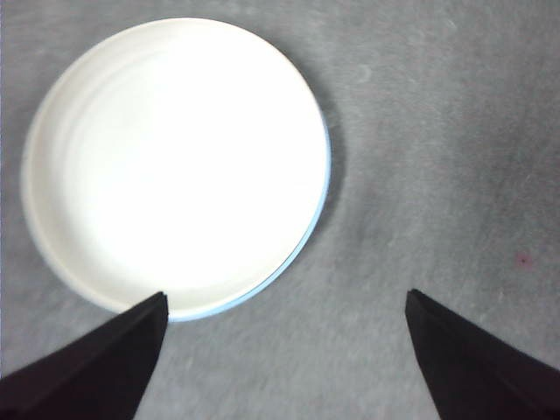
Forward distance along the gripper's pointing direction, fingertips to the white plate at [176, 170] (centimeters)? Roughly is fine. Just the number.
18
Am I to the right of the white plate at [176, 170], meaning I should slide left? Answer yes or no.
Yes
